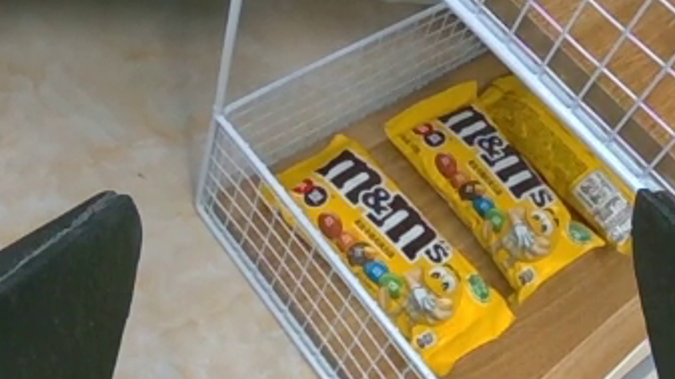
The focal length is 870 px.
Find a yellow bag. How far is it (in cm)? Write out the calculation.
Location: (415, 271)
Opposite edges: (317, 152), (476, 345)
Size in pixels = sqrt((476 - 317)**2 + (345 - 152)**2) = 250 px
True size ~ 12.8 cm
Distance from the camera = focal length * true size / size in pixels = 870 * 12.8 / 250 = 44.5 cm
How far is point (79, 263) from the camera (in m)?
0.121
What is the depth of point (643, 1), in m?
0.245
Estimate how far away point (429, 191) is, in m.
0.476
